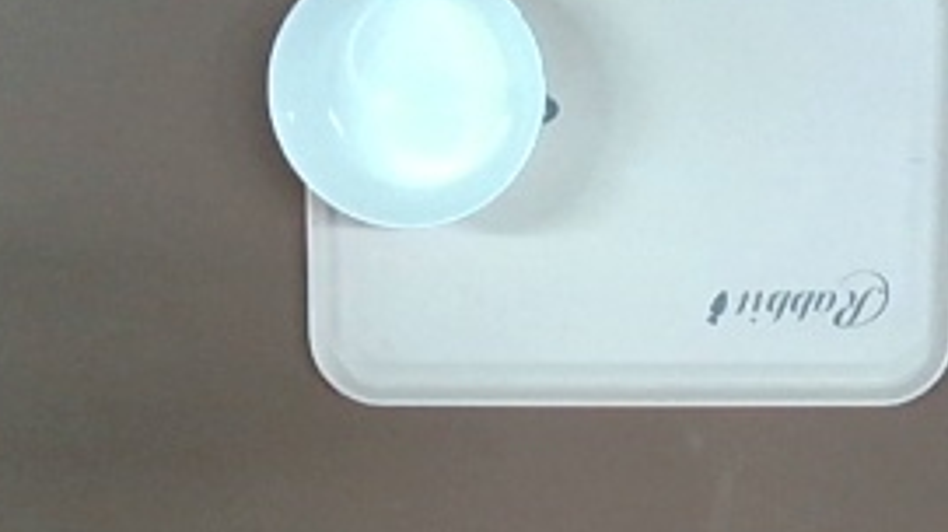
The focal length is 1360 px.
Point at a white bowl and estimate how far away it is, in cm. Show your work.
Position in the image: (397, 92)
Edge pixels: (267, 89), (543, 89)
Apparent span = 543 − 267 = 276 px
Actual span ≈ 11.9 cm
Distance = focal length × actual span / apparent span = 1360 × 11.9 / 276 = 58.6 cm
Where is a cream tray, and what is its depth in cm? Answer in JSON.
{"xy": [774, 169], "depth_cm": 63.8}
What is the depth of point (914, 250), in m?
0.64
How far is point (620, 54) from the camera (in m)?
0.63
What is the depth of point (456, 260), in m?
0.64
